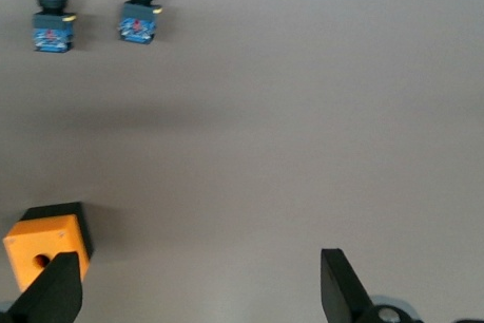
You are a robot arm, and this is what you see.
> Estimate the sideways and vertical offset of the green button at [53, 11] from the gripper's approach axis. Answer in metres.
0.173 meters left, 0.131 meters up.
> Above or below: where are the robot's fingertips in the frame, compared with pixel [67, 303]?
Above.
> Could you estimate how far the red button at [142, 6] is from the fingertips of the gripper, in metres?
0.325 meters.
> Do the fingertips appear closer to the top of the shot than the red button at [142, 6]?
No.
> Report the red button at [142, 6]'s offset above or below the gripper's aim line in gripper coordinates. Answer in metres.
0.135 meters up.
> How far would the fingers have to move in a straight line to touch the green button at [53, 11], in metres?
0.361 meters.
